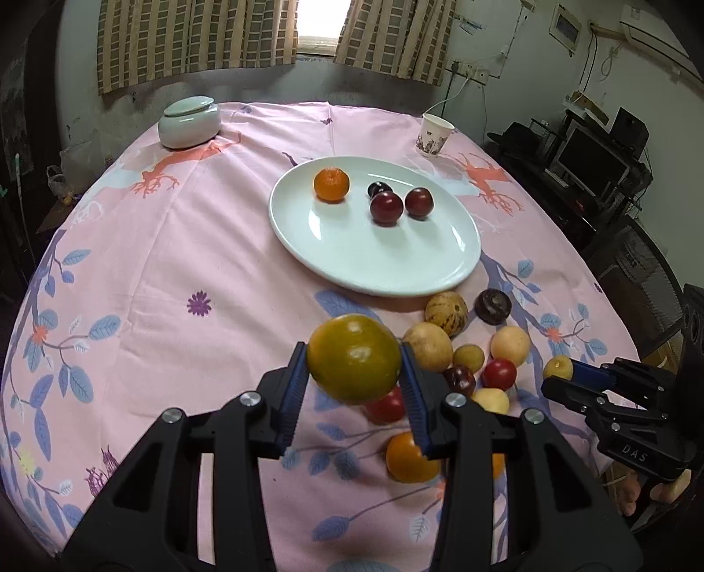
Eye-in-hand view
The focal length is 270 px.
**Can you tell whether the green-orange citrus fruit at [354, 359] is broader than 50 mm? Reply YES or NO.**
NO

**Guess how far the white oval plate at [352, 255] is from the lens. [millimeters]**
Roughly 287 mm.

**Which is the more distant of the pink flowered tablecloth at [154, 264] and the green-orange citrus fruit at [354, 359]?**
It would be the pink flowered tablecloth.

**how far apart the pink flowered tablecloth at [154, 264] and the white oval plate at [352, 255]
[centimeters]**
approx 22.0 cm

